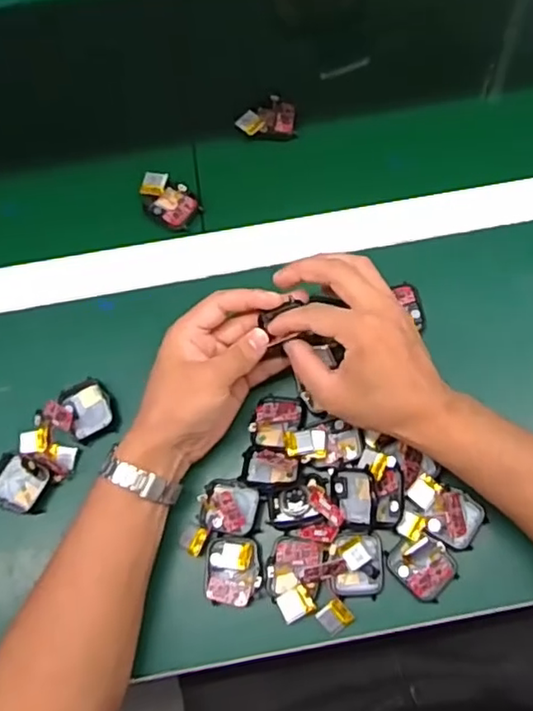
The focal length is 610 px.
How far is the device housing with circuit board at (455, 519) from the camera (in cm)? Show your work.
Endpoints: (432, 504), (477, 532)
True span ≈ 3.9 cm
Span in the image = √((477 - 432)² + (532 - 504)²) = 53 px
Depth = focal length · true span / span in the image = 610 · 3.9 / 53 = 44.9 cm
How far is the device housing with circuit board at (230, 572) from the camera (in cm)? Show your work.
Endpoints: (233, 536), (233, 607)
True span ≈ 5.1 cm
Span in the image = 607 - 536 = 71 px
Depth = focal length · true span / span in the image = 610 · 5.1 / 71 = 43.8 cm
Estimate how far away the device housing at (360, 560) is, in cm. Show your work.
Endpoints: (357, 533), (357, 596)
True span ≈ 4.6 cm
Span in the image = 596 - 533 = 63 px
Depth = focal length · true span / span in the image = 610 · 4.6 / 63 = 44.5 cm
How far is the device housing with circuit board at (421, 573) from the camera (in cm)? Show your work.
Endpoints: (398, 544), (444, 589)
True span ≈ 4.6 cm
Span in the image = √((444 - 398)² + (589 - 544)²) = 64 px
Depth = focal length · true span / span in the image = 610 · 4.6 / 64 = 43.8 cm
